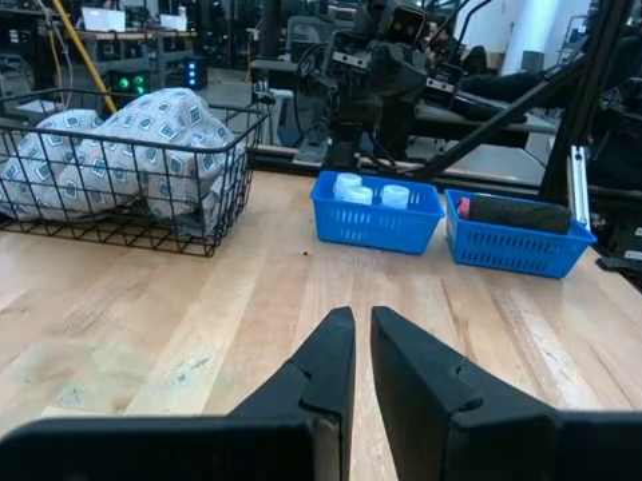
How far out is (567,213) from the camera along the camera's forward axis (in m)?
0.472

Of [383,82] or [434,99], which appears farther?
[434,99]

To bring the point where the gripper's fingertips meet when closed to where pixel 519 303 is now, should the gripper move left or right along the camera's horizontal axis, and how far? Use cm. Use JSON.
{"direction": "right", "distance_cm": 19.1}

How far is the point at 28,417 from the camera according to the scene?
0.259 meters

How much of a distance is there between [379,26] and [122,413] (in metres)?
0.536

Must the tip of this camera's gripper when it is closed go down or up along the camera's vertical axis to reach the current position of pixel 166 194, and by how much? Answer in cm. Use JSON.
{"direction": "up", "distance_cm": 6.6}

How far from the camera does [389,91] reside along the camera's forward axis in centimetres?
52.9

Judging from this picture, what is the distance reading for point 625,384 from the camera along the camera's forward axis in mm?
341

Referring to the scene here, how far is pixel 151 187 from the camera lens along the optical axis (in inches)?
17.12

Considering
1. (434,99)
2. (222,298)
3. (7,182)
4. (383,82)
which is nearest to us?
(222,298)

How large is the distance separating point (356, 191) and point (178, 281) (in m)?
0.223

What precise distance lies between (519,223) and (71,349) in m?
0.442

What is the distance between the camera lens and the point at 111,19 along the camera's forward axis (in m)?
4.448

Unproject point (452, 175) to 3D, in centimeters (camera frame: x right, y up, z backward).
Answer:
(23.7, 11.7, -77.9)

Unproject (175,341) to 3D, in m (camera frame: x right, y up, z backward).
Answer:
(-0.112, -0.078, -0.334)

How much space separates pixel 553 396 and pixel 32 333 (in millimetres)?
395

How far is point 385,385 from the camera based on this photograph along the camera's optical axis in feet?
0.298

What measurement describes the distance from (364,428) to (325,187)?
0.338 metres

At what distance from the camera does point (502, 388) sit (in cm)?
6.4

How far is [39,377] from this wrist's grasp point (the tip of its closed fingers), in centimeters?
27.6

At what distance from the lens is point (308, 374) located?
0.227ft

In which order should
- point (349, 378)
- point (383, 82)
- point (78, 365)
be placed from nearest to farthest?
point (349, 378), point (78, 365), point (383, 82)

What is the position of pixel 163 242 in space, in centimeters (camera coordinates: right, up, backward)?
(-17.3, -0.2, -47.7)

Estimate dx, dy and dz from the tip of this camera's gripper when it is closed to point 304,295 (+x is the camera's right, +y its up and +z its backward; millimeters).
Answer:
(-27, -33, -302)

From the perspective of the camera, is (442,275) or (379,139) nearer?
(442,275)

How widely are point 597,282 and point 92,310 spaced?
52.8cm

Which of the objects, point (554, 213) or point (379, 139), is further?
point (379, 139)
